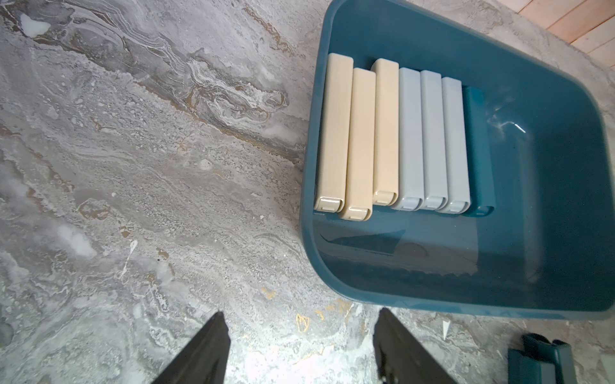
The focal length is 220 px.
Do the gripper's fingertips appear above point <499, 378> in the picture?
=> yes
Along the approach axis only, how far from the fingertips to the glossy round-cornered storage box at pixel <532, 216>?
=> 17.5 centimetres
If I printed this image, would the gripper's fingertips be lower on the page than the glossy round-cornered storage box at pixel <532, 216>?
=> yes
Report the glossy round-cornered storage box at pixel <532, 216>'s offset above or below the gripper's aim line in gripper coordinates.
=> 6.1 centimetres down
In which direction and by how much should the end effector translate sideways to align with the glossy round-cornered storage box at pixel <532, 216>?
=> 29.8 centimetres right
